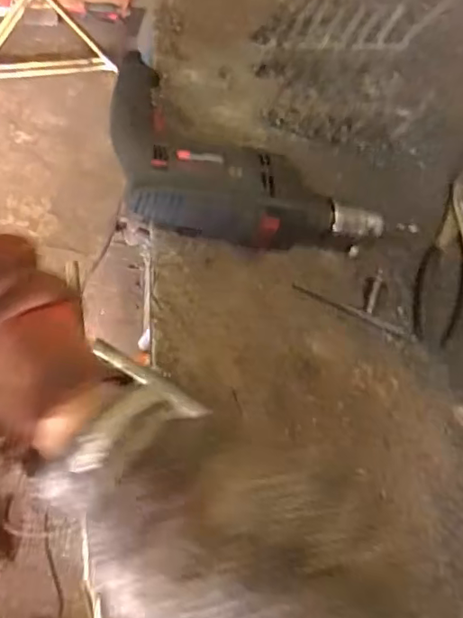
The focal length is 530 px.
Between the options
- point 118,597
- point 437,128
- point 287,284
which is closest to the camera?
point 118,597

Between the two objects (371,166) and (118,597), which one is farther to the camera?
(371,166)

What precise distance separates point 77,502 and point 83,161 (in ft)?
2.74

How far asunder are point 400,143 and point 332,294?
19.1 cm

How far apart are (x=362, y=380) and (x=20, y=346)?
36.5 cm

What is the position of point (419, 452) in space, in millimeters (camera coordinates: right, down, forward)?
(150, 111, 538)

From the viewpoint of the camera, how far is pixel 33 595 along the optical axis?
3.798 feet

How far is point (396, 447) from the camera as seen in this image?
53.5 centimetres

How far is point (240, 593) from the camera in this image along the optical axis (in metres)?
0.17

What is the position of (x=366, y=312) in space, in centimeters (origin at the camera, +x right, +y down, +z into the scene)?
(11.7, -0.6, 54.7)

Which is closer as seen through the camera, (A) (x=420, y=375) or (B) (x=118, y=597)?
(B) (x=118, y=597)

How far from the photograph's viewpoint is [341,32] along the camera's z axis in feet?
1.85

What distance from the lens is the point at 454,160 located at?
0.62 meters

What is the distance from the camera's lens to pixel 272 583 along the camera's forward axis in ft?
0.58

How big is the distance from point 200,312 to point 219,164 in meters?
0.14

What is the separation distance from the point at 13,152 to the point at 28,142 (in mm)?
56

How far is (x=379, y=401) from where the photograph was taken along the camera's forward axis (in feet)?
1.76

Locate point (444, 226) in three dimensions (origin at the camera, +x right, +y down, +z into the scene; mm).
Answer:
(206, -93, 590)

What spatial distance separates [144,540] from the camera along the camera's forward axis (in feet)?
0.62

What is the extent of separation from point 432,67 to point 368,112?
0.439ft

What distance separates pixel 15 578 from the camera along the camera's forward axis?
1.15m

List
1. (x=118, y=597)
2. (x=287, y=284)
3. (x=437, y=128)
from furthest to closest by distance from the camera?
(x=437, y=128)
(x=287, y=284)
(x=118, y=597)
